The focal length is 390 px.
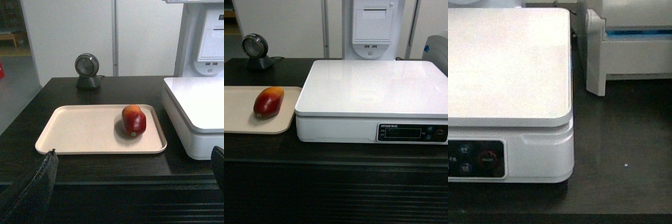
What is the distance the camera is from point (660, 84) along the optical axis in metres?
0.57

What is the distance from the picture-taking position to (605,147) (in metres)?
0.46

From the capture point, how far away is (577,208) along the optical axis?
38.0 cm

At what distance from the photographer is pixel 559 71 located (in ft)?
1.39

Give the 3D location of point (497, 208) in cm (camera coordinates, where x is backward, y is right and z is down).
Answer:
(-37.7, -5.8, 9.0)

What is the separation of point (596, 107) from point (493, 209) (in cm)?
20.8

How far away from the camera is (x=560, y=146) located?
0.36 metres

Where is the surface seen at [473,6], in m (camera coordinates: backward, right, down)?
(-0.654, -0.146, -0.178)

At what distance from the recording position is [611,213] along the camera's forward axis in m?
0.38

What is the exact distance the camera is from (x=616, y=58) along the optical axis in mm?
508

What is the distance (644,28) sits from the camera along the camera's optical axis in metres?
0.49

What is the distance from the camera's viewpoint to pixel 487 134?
0.35m

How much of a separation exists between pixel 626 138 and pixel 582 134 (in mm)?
51

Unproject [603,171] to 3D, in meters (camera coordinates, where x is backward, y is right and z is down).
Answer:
(-0.423, 0.045, 0.062)

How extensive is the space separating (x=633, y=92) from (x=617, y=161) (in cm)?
14.8
